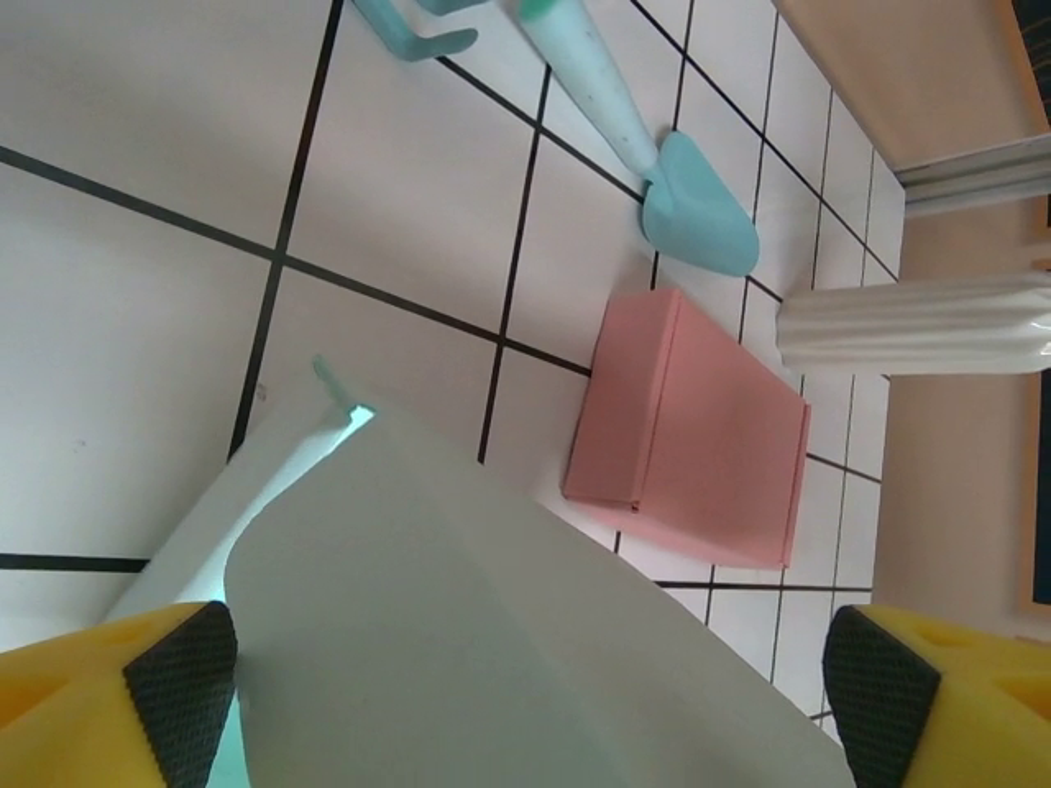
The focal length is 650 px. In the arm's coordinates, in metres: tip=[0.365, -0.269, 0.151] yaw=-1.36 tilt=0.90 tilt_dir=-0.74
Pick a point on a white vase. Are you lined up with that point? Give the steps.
White vase: at (920, 322)
Where the gripper would land if it went straight down: (200, 520)
Offset right in the image ≈ 0.378 m
Offset up in the image ≈ 0.082 m
Image right, in the arm's axes = (cos(yaw), sin(yaw)) = (cos(-1.36), sin(-1.36)) = (0.209, -0.978)
Image up, in the arm's axes = (-sin(yaw), cos(yaw)) = (0.978, 0.209)
Move = offset right · image right + offset up · image up = 0.378 · (0.209, -0.978) + 0.082 · (0.978, 0.209) = (0.159, -0.353) m
Target = tip + move = (0.365, -0.269) + (0.159, -0.353) = (0.524, -0.622) m
Distance to move = √(0.159² + (-0.353)²) = 0.387 m
Lined up (within 0.02 m)? 0.387 ≥ 0.02, so no
